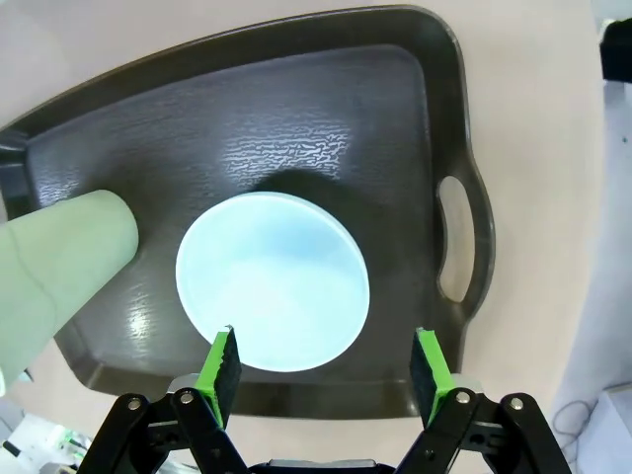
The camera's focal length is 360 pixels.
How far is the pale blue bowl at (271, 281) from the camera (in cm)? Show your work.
Real size: about 11.2 cm
Edge pixels: (189, 227), (359, 334)
Size in pixels = sqrt((359 - 189)^2 + (334 - 227)^2) = 201 px
Distance from the camera = focal length * real size / size in pixels = 360 * 11.2 / 201 = 20.1 cm
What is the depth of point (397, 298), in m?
0.250
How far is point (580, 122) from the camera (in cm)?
18.8
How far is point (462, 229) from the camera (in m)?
0.213
